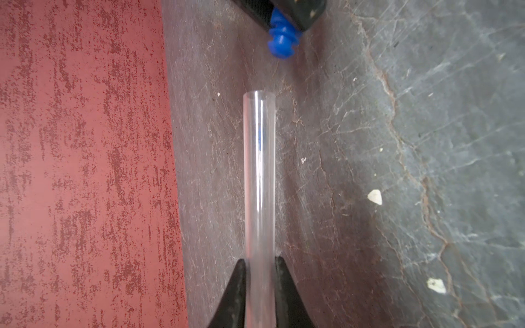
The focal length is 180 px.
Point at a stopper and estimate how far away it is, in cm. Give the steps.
Position in the image: (283, 37)
Edge pixels: (269, 31), (300, 35)
Span in the image = √((300 - 269)² + (35 - 31)²) = 31 px
Physical span ≈ 1.5 cm
Depth = focal length · physical span / span in the image = 180 · 1.5 / 31 = 8.7 cm
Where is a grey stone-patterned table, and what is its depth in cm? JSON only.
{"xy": [426, 141], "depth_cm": 9.7}
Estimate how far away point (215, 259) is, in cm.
31.7
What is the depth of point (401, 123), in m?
0.106
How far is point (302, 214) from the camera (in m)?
0.164
